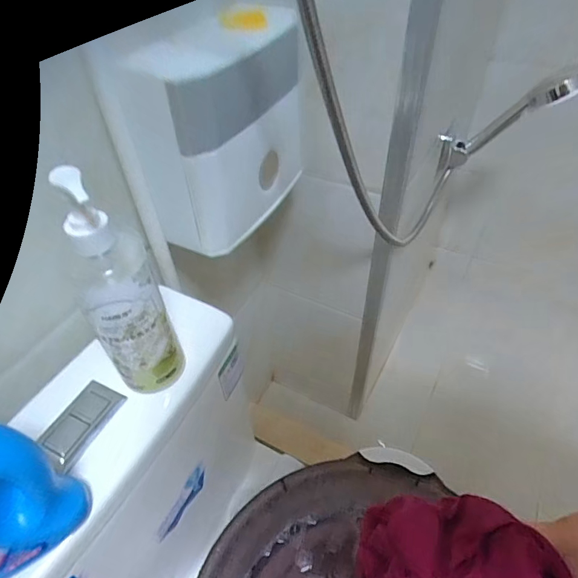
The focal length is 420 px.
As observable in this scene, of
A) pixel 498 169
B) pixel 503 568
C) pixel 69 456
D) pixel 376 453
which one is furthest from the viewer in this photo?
pixel 498 169

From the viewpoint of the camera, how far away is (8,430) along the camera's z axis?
0.266 metres

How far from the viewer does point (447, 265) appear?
156.3cm

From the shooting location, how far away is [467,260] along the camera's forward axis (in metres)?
1.519

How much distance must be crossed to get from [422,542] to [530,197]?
121.2 centimetres

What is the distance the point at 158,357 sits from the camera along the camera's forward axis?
38.9 centimetres

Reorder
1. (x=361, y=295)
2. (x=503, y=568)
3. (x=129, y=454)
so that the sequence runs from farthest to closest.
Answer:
(x=361, y=295), (x=129, y=454), (x=503, y=568)

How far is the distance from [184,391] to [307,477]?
0.185 m

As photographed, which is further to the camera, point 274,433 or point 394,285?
point 394,285

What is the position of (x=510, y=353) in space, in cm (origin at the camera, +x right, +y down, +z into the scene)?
(85.7, 25.1, 163.2)

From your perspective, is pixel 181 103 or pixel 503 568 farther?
pixel 181 103

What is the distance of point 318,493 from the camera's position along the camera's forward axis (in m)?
0.548

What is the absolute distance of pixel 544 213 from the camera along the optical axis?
1.286 m

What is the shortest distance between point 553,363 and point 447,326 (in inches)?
15.23

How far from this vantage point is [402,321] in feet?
5.542

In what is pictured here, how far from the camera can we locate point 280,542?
54.6 cm

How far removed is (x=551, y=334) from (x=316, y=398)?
940 millimetres

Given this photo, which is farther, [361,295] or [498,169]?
[498,169]

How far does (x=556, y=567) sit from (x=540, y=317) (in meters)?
1.416

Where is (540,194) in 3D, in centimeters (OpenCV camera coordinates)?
(73.6, -27.7, 123.3)

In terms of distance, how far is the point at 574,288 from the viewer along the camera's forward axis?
1.421m

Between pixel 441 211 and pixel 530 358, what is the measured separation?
69.2cm

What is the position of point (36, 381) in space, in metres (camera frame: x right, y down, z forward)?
(-0.288, 0.105, 0.482)
